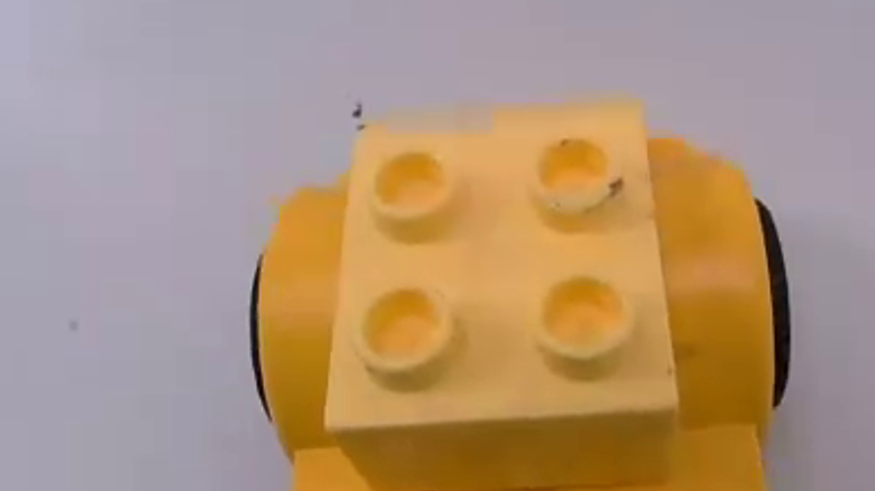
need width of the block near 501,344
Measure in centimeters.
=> approximately 3.0 centimeters
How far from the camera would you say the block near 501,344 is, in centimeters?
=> approximately 7.9 centimeters
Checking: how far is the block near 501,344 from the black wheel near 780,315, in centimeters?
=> approximately 3.5 centimeters
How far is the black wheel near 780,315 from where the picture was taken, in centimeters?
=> approximately 9.7 centimeters
